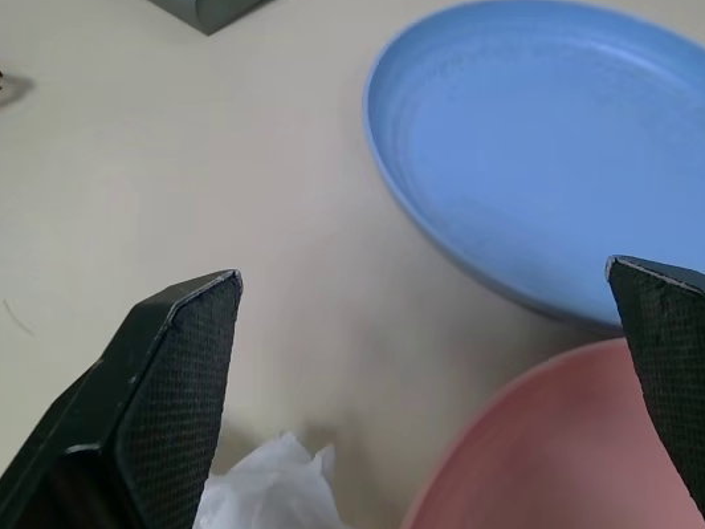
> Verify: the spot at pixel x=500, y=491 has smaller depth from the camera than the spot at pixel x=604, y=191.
Yes.
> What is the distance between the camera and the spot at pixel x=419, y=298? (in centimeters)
18.6
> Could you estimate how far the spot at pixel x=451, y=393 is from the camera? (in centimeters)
16.6
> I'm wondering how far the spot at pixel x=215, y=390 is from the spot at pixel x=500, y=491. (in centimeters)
8.5
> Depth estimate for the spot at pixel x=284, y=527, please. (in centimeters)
11.8
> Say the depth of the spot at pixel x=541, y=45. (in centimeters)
27.3
